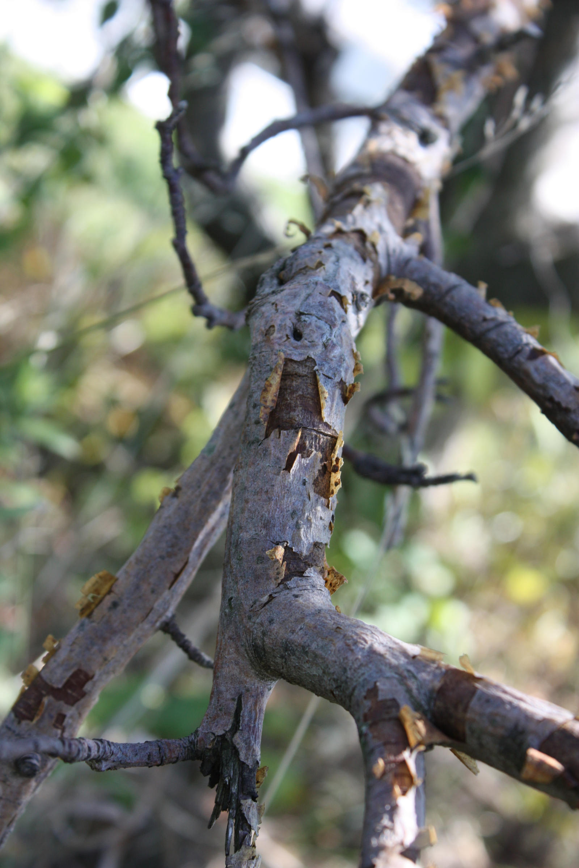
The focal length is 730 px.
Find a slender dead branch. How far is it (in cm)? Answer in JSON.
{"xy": [181, 231], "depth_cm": 25.8}
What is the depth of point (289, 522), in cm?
19.8
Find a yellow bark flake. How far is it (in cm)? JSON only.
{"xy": [271, 390], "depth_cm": 21.0}
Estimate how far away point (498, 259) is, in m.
0.661
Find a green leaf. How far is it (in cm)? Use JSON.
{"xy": [49, 437], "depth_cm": 47.9}
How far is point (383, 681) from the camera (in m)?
0.161
